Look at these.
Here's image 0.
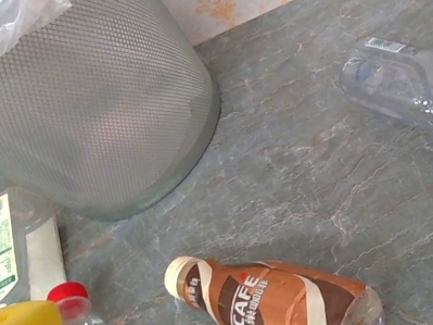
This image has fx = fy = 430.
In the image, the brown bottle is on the right.
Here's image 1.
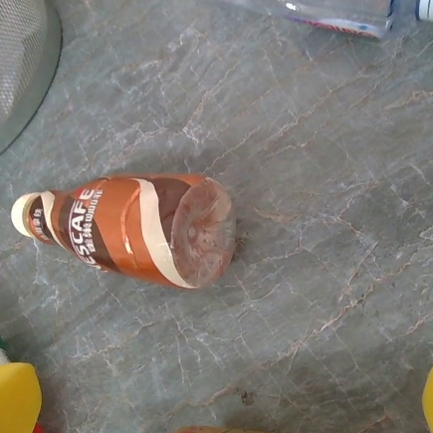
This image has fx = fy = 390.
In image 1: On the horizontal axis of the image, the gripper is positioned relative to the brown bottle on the right.
